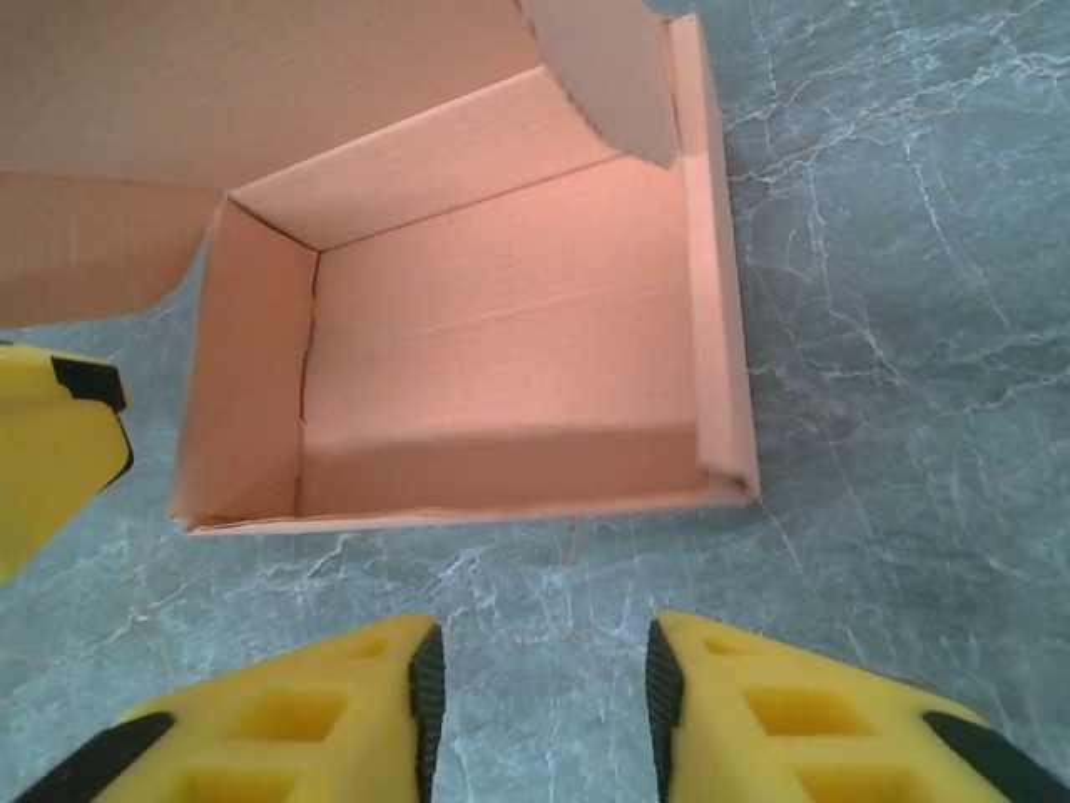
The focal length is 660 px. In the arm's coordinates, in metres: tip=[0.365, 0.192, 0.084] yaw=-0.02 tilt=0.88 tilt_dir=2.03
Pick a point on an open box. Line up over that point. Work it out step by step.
Open box: pixel (485, 352)
Spot straight below the gripper: (686, 625)
Gap right in the picture ≈ -0.050 m
Gap up in the picture ≈ 0.074 m
Picture right, in the arm's axes = (cos(yaw), sin(yaw)) = (cos(-0.02), sin(-0.02)) = (1.000, -0.020)
Picture up, in the arm's axes = (-sin(yaw), cos(yaw)) = (0.020, 1.000)
Move = gap right × picture right + gap up × picture up = -0.050 × (1.000, -0.020) + 0.074 × (0.020, 1.000) = (-0.049, 0.075) m
Goal = tip + move = (0.365, 0.192) + (-0.049, 0.075) = (0.316, 0.267) m
Length of the move = √((-0.049)² + 0.075²) = 0.090 m
Lined up already (within 0.02 m)? 0.090 ≥ 0.02, so no
